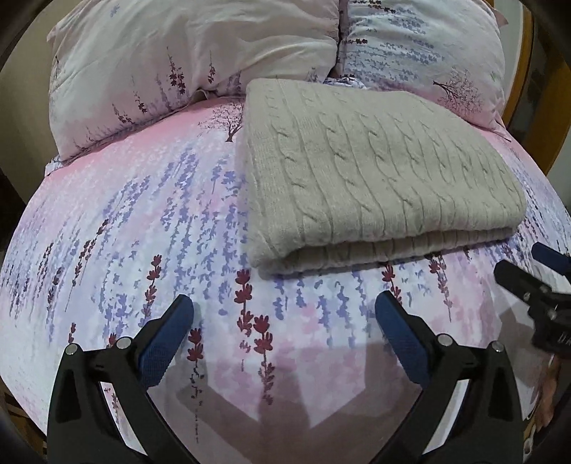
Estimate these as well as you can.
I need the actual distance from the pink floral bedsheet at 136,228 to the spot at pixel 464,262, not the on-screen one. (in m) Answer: 0.26m
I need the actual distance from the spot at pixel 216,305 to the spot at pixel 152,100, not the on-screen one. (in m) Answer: 0.29m
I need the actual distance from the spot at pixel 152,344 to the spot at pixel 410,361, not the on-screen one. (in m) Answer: 0.10m
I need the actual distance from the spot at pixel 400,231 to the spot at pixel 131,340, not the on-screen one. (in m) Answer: 0.13m
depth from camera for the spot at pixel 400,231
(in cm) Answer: 10cm
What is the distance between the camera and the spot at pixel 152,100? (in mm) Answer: 228mm
